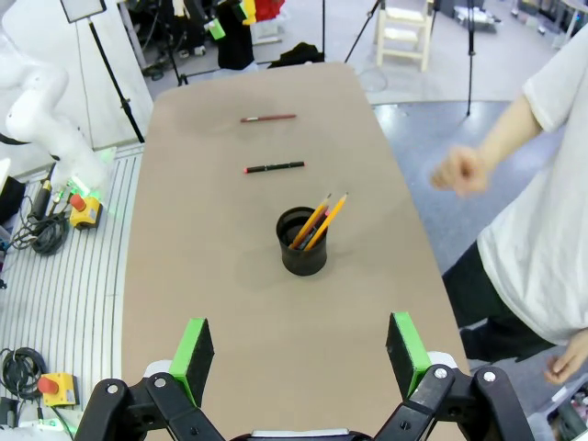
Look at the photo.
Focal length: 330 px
distance camera the brownish-pink pen at (267, 118)
Use a full sentence.
The brownish-pink pen at (267, 118) has a depth from the camera of 81.5 centimetres.
What distance separates pixel (82, 283) from the camera? Use a full sentence.
The distance from the camera to pixel (82, 283) is 75.8 centimetres.
Find the distance between pixel (71, 379) and the camera. Use a full sentence.
The depth at pixel (71, 379) is 59.1 centimetres.
Does pixel (42, 226) sit beyond the 190 centimetres mark from the camera? (Y/N)
N
What's nearer the camera in this picture, pixel (67, 138) or pixel (448, 65)? Use a full sentence.
Comparing pixel (67, 138) and pixel (448, 65), the smaller distance from the camera belongs to pixel (67, 138).
how far between the brownish-pink pen at (267, 118) and pixel (318, 184)
Use a full sentence.
The vector from the brownish-pink pen at (267, 118) to pixel (318, 184) has a length of 25.1 centimetres.
Which of pixel (318, 184) and pixel (431, 74) is the camera farther from? Use a full sentence.
Of pixel (318, 184) and pixel (431, 74), the more distant from the viewpoint is pixel (431, 74).
